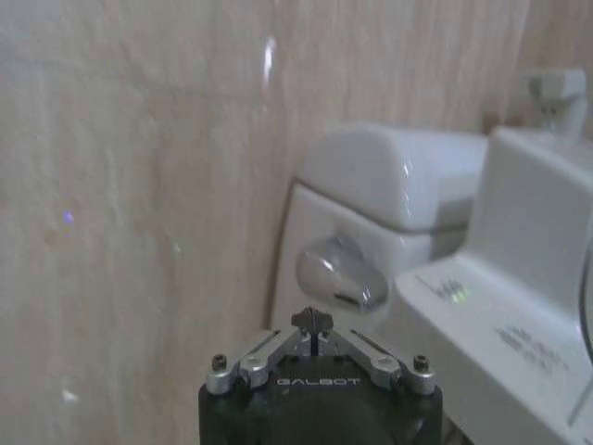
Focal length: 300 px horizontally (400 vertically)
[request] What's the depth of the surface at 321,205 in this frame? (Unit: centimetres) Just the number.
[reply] 31
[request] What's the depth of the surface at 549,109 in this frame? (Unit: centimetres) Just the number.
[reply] 62
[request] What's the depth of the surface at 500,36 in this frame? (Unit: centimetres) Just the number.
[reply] 64
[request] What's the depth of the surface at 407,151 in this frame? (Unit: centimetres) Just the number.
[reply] 26
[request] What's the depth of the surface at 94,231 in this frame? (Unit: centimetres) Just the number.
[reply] 24
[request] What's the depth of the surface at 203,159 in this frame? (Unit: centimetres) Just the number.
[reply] 28
